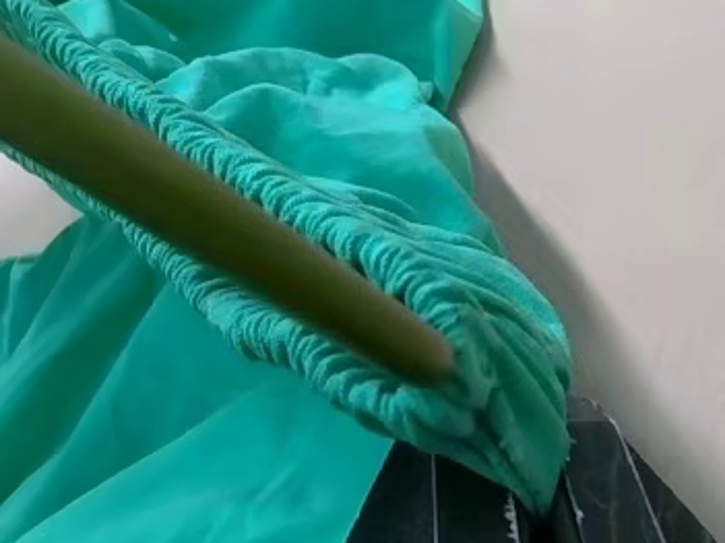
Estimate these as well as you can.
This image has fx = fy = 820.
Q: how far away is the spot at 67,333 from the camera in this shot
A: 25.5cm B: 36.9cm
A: A
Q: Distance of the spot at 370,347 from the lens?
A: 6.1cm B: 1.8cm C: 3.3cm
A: A
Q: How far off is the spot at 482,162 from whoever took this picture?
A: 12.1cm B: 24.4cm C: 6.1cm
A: B
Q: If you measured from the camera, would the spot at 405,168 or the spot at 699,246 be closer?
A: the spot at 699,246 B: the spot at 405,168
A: B
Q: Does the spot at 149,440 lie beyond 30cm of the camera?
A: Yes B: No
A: B
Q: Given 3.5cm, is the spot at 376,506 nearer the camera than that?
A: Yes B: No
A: B
